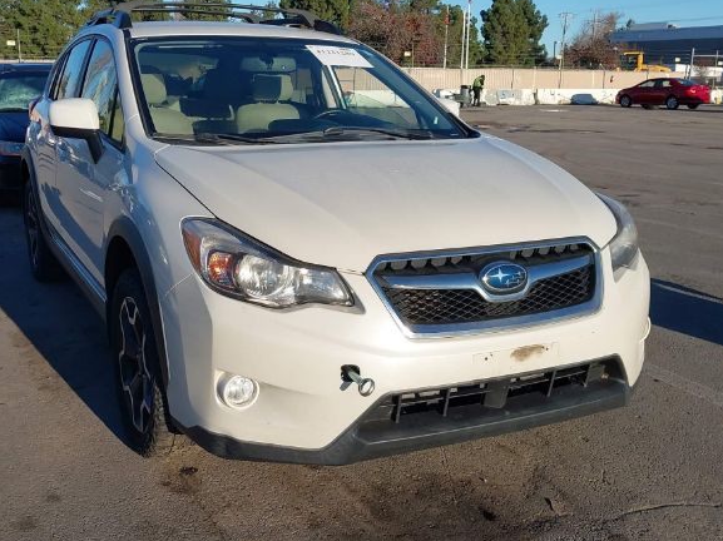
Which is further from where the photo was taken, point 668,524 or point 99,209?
point 99,209

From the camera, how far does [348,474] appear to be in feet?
11.5

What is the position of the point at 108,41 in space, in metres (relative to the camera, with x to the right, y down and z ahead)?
(-1.39, -1.26, 4.48)

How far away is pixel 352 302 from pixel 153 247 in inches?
33.2

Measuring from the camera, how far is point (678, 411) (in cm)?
421

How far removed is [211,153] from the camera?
11.3ft

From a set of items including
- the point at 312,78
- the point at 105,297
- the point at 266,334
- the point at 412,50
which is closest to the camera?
the point at 266,334

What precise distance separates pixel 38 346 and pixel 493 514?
307cm

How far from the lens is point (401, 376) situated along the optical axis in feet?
9.05

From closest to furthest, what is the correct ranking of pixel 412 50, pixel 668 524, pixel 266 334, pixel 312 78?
1. pixel 266 334
2. pixel 668 524
3. pixel 312 78
4. pixel 412 50

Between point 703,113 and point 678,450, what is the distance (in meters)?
39.0

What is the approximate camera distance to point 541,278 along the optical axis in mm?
3024

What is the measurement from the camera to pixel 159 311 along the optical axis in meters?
3.01

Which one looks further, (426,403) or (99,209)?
(99,209)

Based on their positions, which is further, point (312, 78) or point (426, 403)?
point (312, 78)

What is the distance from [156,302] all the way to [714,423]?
2720 mm

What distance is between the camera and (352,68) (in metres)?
4.61

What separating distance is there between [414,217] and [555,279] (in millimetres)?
575

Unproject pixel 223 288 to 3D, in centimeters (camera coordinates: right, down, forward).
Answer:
(-47, 6, 280)

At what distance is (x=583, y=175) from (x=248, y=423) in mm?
11879

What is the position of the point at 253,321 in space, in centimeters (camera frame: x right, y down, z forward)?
(-36, 17, 274)

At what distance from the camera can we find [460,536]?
3084mm

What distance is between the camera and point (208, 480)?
3.42 meters
